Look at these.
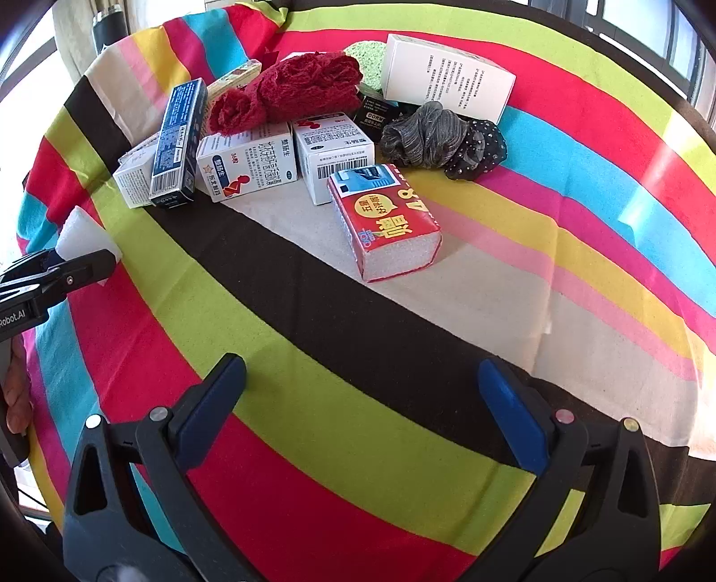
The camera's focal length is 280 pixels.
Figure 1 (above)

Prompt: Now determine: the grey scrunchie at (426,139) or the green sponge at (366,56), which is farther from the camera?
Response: the green sponge

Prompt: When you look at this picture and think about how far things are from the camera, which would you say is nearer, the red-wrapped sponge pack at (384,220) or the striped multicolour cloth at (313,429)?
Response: the striped multicolour cloth

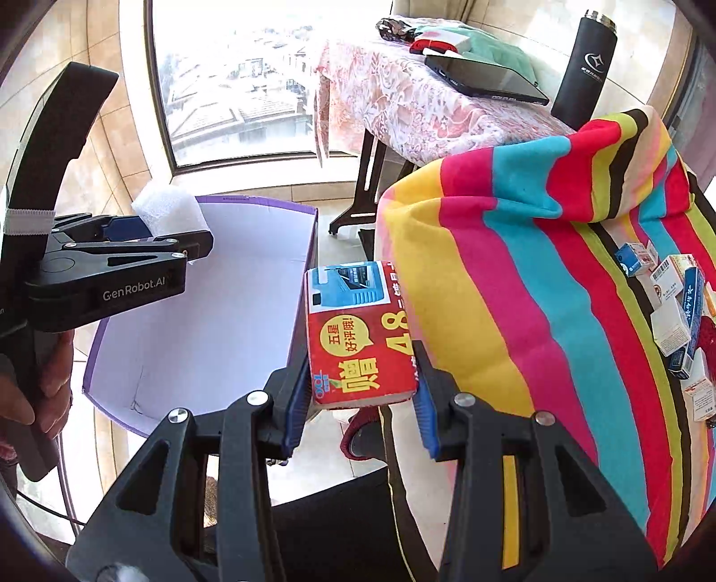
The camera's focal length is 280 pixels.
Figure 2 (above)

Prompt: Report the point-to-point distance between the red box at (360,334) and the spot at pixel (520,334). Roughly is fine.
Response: about 109 millimetres

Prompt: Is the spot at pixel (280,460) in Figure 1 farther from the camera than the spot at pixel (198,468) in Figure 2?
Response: yes

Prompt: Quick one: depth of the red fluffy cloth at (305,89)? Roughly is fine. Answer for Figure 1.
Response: about 132 millimetres

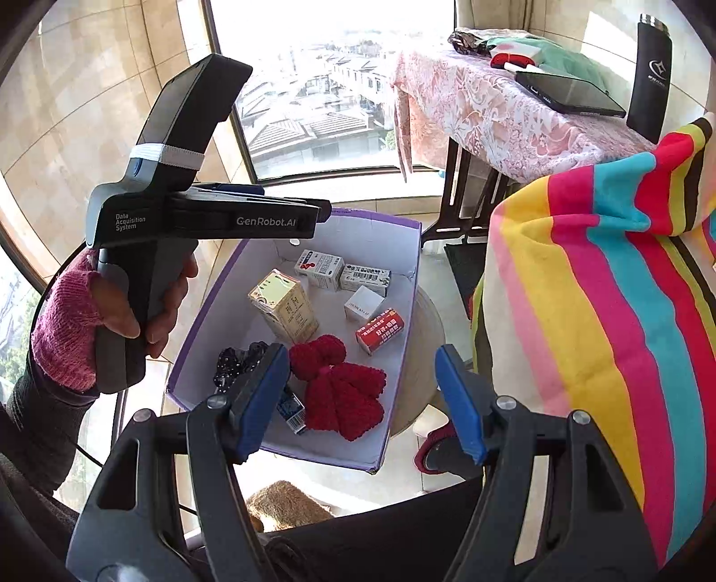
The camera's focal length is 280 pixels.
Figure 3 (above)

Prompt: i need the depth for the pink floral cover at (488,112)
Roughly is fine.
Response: about 276 millimetres

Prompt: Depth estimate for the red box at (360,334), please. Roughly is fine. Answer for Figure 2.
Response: about 105 millimetres

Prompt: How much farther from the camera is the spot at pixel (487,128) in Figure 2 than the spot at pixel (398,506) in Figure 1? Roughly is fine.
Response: 94 millimetres

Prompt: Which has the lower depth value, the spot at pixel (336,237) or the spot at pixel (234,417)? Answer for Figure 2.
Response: the spot at pixel (234,417)

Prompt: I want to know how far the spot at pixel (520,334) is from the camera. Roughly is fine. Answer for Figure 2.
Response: about 149 millimetres

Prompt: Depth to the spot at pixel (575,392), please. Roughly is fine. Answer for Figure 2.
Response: about 127 millimetres

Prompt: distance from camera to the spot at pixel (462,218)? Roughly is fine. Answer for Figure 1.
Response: about 169 millimetres

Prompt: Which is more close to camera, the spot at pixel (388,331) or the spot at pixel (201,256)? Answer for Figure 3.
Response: the spot at pixel (388,331)

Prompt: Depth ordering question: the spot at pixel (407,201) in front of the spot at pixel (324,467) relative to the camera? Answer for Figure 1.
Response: no

